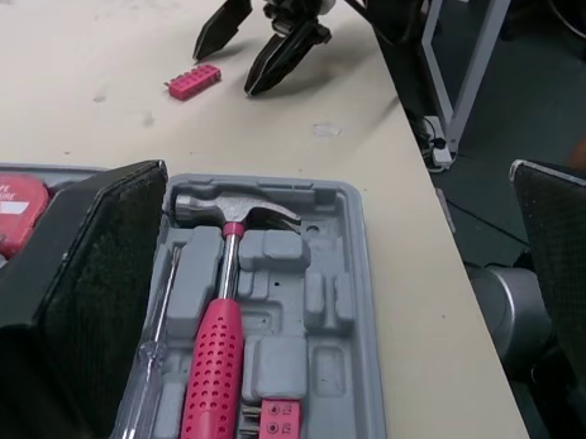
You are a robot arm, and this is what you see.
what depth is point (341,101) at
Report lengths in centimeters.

43.1

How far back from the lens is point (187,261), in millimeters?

270

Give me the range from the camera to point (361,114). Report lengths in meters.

0.418

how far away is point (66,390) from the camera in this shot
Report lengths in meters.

0.062

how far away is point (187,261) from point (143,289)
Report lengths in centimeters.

18.5

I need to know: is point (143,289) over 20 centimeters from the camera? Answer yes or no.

No

